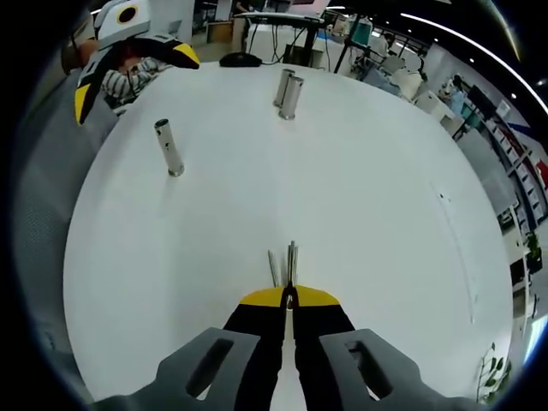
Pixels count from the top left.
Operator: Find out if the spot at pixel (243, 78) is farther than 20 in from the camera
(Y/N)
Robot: N
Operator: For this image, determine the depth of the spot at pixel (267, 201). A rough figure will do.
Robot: 0.17 m
